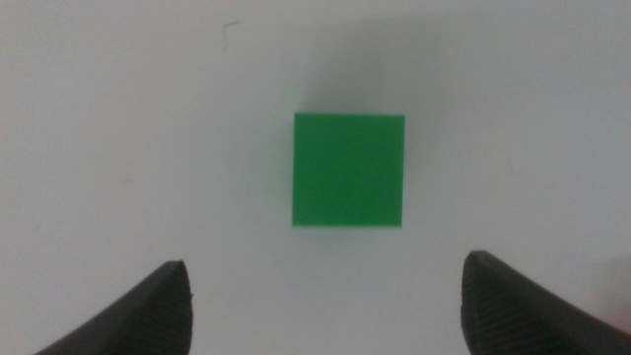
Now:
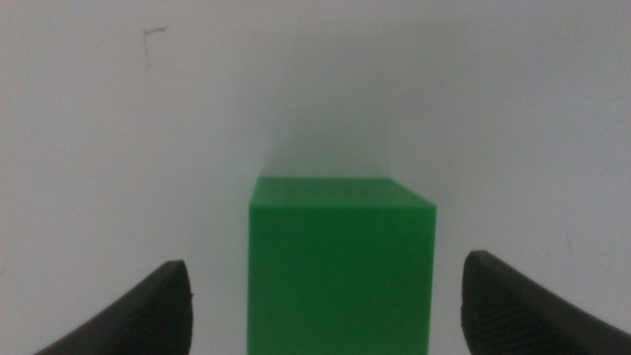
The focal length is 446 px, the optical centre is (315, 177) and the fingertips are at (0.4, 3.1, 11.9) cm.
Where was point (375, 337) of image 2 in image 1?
[364, 207]
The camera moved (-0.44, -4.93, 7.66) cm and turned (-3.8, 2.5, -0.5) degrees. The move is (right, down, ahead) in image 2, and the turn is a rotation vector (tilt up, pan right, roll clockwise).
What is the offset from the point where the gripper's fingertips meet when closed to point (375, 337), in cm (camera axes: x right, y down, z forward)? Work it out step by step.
Match in image 1: (364, 207)
Lens distortion: small
With the camera's turn undone = (364, 207) rotated by (3.8, -2.5, 0.5) degrees = (344, 178)
Parallax in y = 178 - 337 = -159 px
Pixels from centre = 178 - 177 = 1 px
Depth = (focal length × move down - pixels from centre × move ahead) / parallax = (446 × (-4.93) - 1 × 7.66) / (-159) = (-2198.78 - 7.66) / (-159) = -2206.44 / (-159) = 13.9 cm
Right of the camera = (x - centre x) × depth / focal length = (375 - 315) × 13.9 / 446 = 1.9 cm
Down from the camera = (y - centre y) × depth / focal length = (337 - 177) × 13.9 / 446 = 5.0 cm
From the fingertips = (right, down, depth) - fingertips = (1.9, 5.0, 13.9) - (0.4, 3.1, 11.9) = (1.5, 1.9, 2.0) cm
Between the fingers? no
